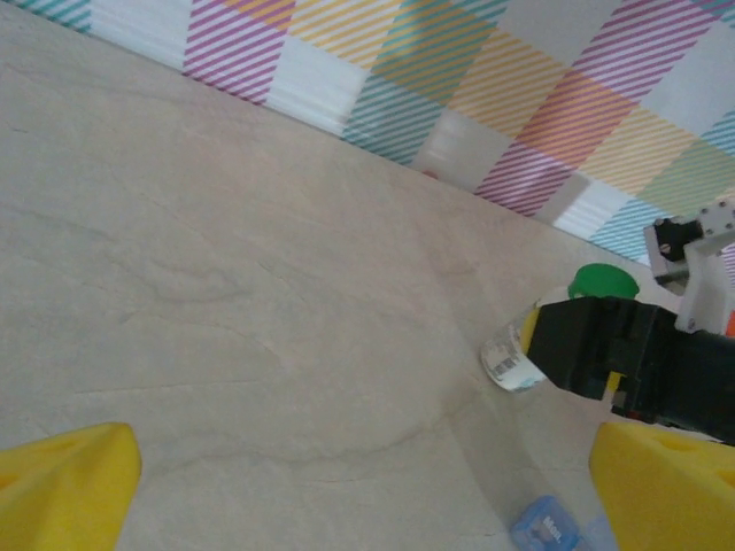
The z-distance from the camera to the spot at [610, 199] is 54.6 cm.
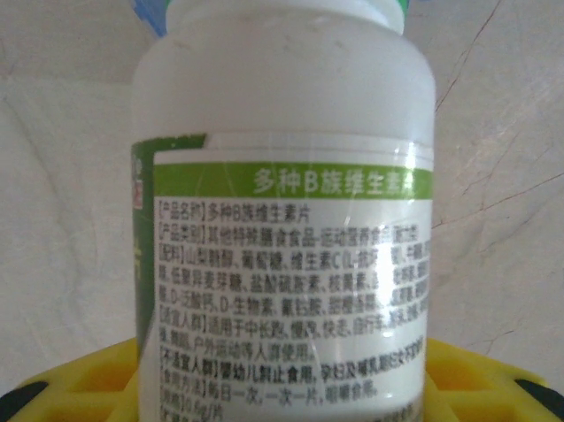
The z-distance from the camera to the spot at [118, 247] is 17.2 cm.
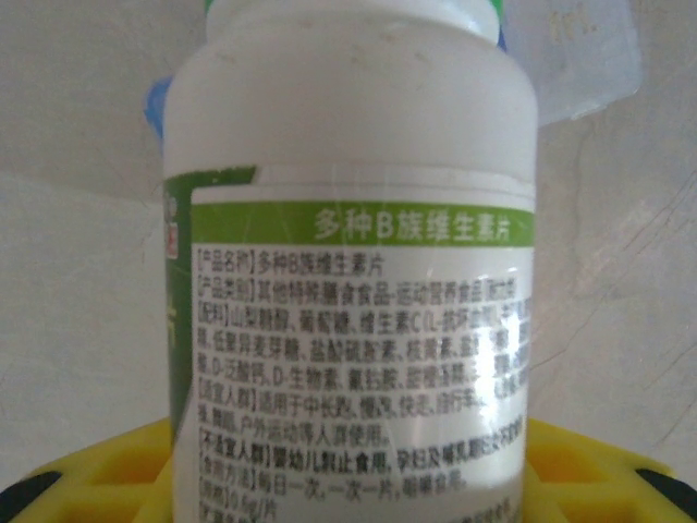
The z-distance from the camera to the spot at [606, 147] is 12.5 cm.
